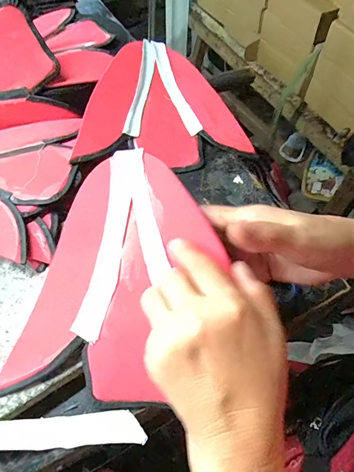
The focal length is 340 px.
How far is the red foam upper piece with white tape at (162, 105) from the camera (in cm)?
46.9
